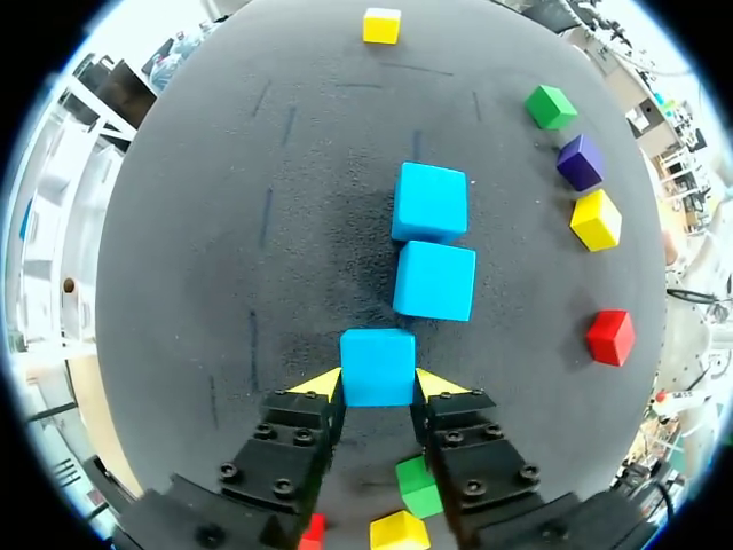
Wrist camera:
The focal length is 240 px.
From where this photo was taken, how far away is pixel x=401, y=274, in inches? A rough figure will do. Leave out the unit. 4
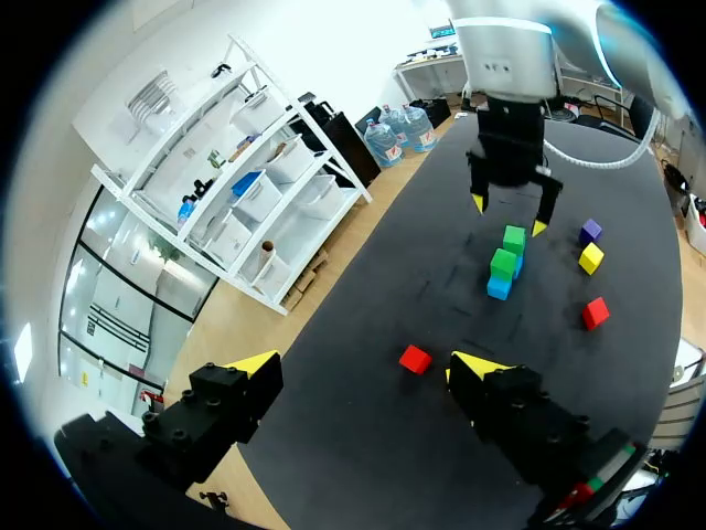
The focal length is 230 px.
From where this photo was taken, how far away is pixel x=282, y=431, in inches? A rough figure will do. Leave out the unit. 14
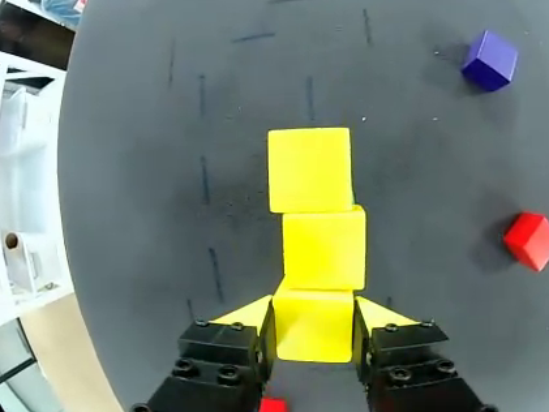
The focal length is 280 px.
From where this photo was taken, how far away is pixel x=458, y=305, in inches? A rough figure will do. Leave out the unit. 7
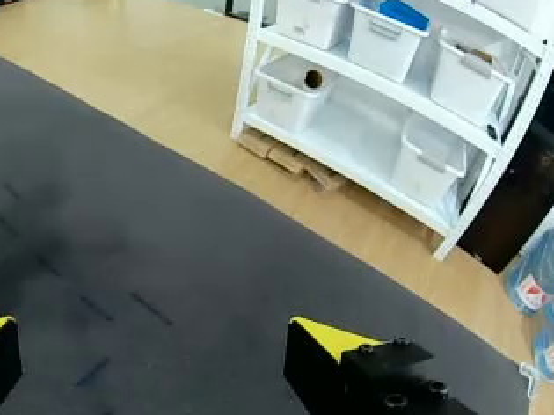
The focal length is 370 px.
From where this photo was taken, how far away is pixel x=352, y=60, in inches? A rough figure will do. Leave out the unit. 50
